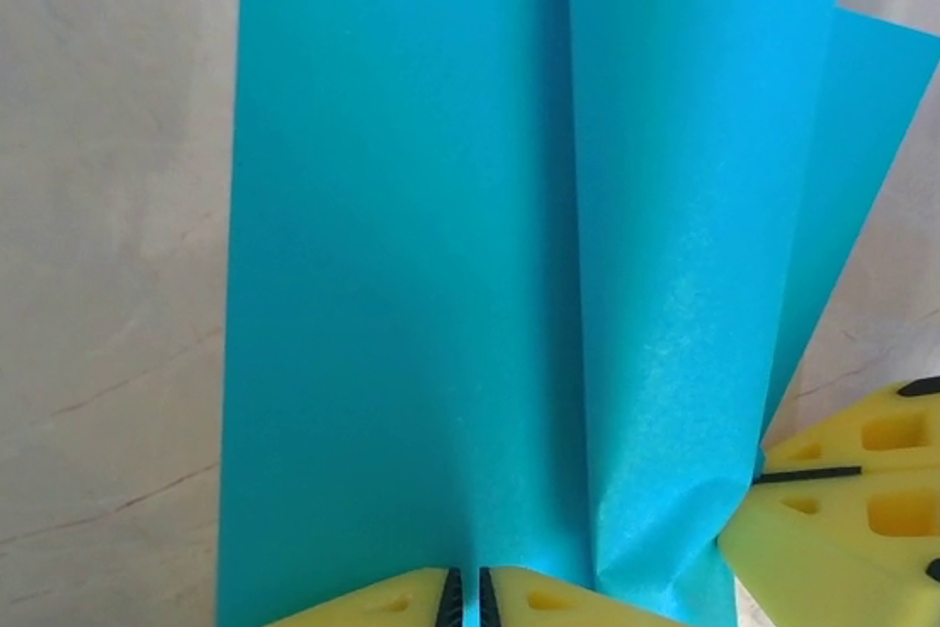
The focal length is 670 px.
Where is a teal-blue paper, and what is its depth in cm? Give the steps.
Position in the image: (881, 65)
Edges: (789, 383), (891, 25)
Size in pixels = sqrt((891 - 789)**2 + (383 - 25)**2) = 372 px
Real size ~ 5.7 cm
Depth = focal length * real size / size in pixels = 670 * 5.7 / 372 = 10.3 cm
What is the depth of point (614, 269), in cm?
7.7
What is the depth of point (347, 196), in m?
0.066
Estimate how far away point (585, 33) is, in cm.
6.8
